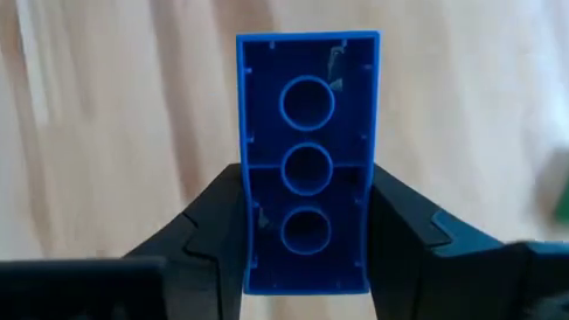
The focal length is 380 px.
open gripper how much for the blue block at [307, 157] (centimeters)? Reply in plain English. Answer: The physical width of the blue block at [307, 157] comes out to 3.0 cm.
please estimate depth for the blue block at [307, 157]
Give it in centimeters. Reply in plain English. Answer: The blue block at [307, 157] is at a depth of 9.1 cm.
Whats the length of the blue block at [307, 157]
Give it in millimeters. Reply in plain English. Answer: Taking its longest dimension, the blue block at [307, 157] measures about 61 mm.
